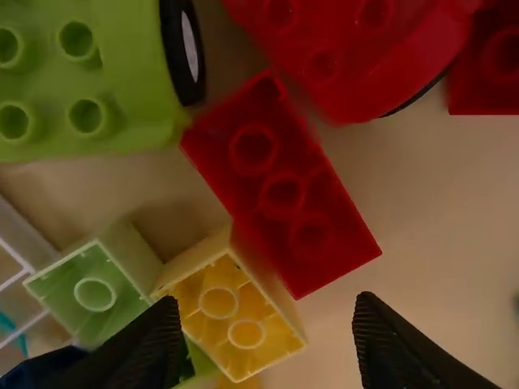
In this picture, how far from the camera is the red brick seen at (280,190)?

96 millimetres.

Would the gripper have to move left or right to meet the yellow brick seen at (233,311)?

Left.

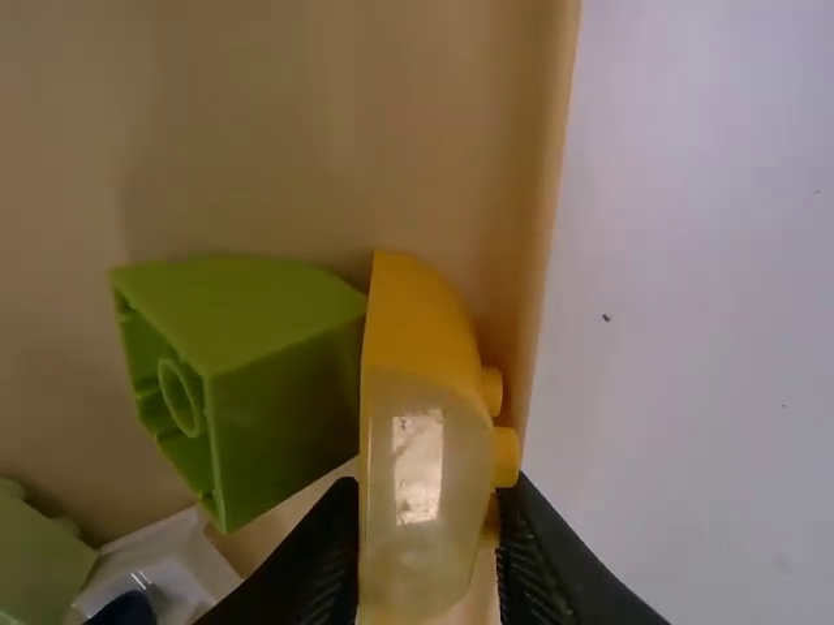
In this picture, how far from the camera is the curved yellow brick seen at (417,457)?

68 millimetres.

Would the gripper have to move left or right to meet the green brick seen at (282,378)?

Left.

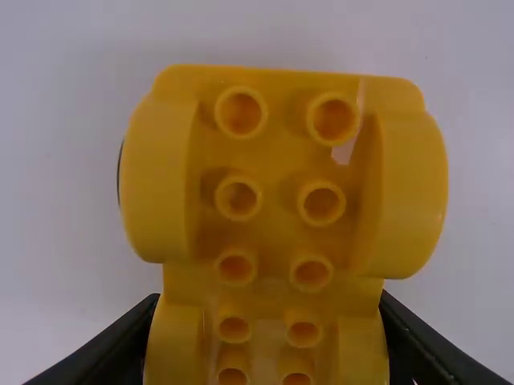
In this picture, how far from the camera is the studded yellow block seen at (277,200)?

66 millimetres.

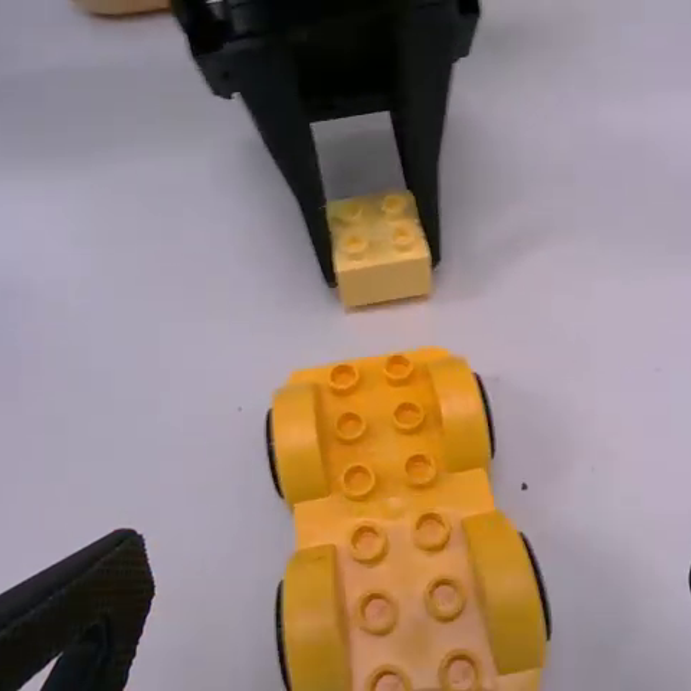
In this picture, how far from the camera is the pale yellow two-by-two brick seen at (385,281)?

197 millimetres.

